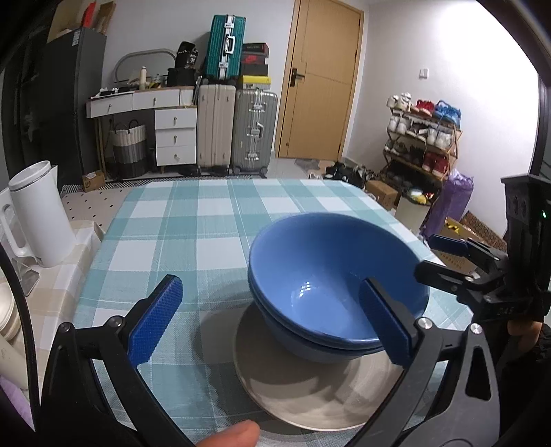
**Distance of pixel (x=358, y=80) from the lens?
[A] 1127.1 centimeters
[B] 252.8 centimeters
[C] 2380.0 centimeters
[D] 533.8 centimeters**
B

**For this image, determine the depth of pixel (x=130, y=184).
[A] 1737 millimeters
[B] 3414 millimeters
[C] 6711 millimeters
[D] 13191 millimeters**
A

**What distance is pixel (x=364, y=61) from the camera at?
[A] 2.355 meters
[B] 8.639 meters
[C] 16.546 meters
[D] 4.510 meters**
A

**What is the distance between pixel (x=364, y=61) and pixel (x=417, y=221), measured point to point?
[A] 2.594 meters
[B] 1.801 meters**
A

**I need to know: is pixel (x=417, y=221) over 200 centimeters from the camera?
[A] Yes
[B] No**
B

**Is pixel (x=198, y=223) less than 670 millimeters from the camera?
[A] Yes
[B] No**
A

